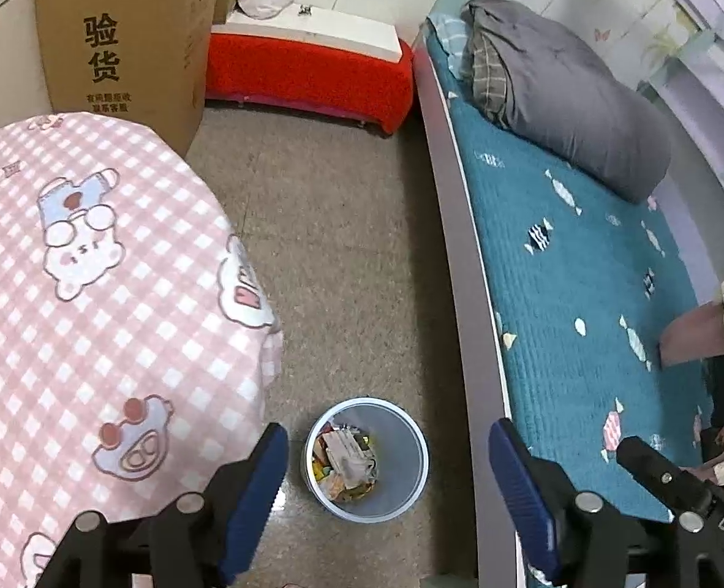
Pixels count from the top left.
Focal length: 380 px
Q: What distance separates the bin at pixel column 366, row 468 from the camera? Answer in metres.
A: I'd say 0.793 m.
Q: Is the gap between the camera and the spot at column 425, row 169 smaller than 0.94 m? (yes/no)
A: no
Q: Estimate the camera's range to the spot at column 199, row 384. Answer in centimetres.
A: About 22.8 cm from the camera.
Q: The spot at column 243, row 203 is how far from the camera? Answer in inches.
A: Depth: 45.0 in.
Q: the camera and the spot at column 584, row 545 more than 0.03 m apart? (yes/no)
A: yes
